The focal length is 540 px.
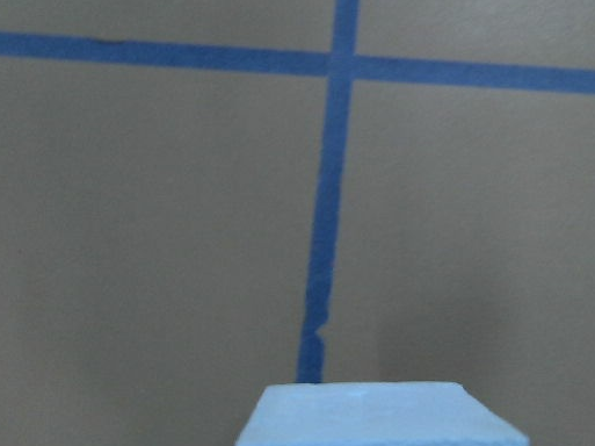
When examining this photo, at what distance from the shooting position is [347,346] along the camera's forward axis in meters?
0.201

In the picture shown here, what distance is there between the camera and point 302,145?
0.692 feet

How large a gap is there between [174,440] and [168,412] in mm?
10

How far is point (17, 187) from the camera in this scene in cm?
21.5

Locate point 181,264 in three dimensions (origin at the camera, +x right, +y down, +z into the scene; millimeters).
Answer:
(-44, 16, 208)

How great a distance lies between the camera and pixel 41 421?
20.4 centimetres

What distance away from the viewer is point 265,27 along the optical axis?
217 millimetres

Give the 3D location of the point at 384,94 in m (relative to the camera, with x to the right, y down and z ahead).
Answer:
(0.034, -0.051, 0.212)

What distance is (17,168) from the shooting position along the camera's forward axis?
21.5 cm

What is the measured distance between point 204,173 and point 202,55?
1.89 inches

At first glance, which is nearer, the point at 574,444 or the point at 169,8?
the point at 574,444

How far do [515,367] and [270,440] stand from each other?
12.9cm

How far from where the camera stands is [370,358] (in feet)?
0.658

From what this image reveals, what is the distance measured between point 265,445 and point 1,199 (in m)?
0.165

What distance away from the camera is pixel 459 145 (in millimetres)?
208

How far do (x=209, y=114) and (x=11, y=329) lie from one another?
0.112 m

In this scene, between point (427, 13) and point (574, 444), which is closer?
point (574, 444)

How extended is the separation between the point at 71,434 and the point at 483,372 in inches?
6.13

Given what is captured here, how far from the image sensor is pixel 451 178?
0.207 m

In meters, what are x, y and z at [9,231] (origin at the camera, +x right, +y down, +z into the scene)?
(-0.111, 0.003, 0.213)
